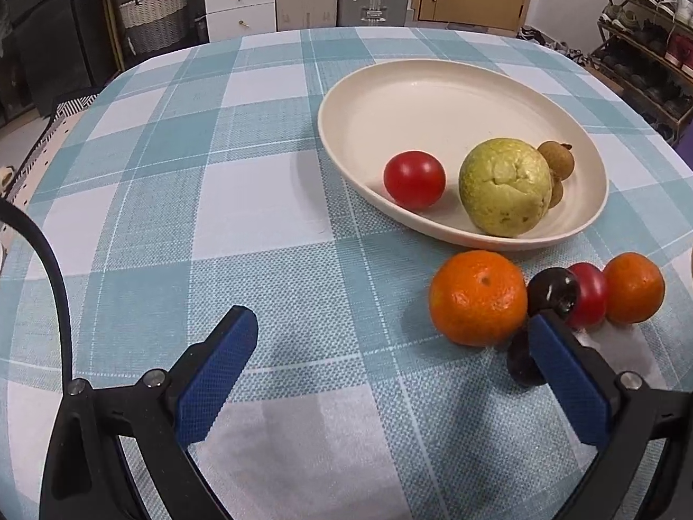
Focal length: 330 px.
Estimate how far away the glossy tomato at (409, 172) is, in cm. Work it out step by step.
Real size ≈ 3.6 cm
Endpoints: (395, 155), (435, 203)
Size in the image = √((435 - 395)² + (203 - 155)²) = 62 px
Distance = focal length × real size / size in the image = 330 × 3.6 / 62 = 19.2 cm
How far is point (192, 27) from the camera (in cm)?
150.4
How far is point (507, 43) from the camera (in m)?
0.442
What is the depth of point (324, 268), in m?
0.173
